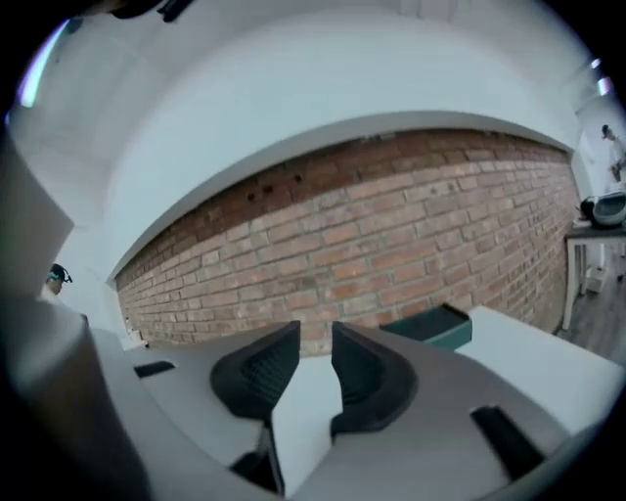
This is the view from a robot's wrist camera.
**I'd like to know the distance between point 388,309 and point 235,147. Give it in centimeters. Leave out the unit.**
71.6

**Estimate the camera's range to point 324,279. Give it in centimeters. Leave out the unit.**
47.1

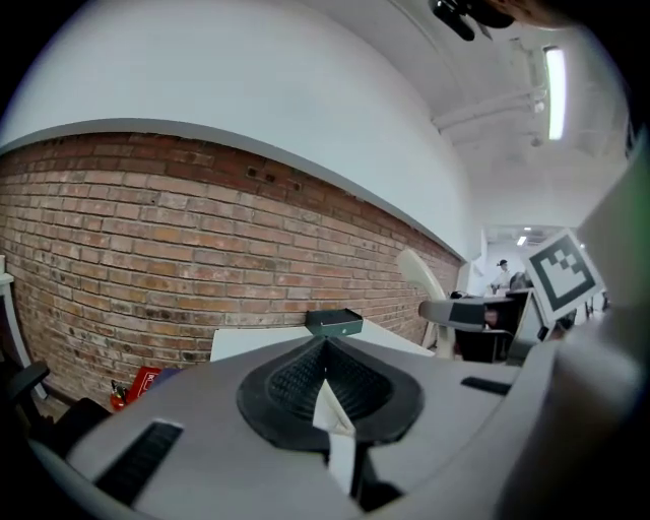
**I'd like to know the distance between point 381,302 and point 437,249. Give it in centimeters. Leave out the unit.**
106.7

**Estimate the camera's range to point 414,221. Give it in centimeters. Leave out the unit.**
93.0

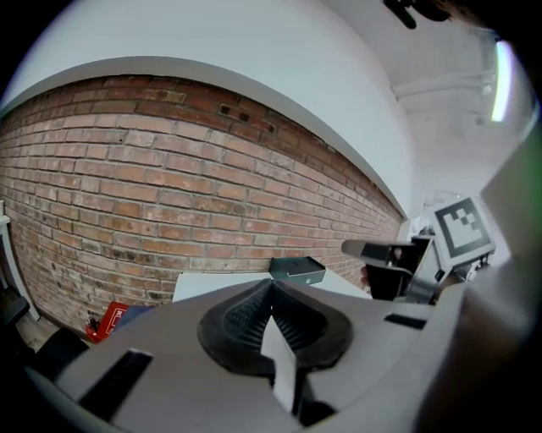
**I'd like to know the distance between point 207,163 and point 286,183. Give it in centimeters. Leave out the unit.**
32.7

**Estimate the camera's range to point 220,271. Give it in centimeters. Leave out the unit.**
48.7

